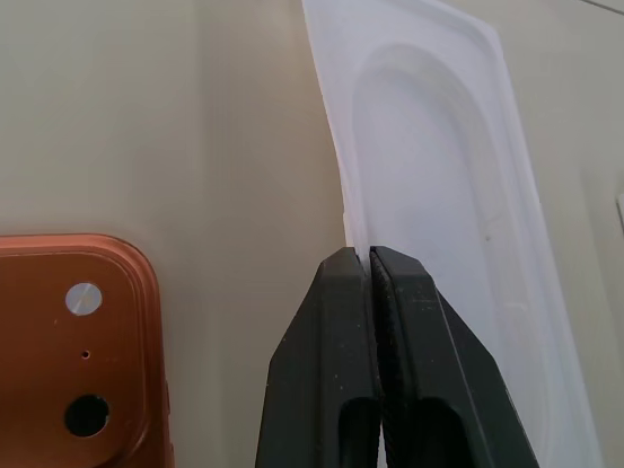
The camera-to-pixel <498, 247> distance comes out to 0.145 metres.
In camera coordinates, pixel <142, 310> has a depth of 0.098 metres.
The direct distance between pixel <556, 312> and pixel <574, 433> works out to 0.039 metres.
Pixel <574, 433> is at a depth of 0.141 metres.
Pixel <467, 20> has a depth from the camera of 0.162 metres.
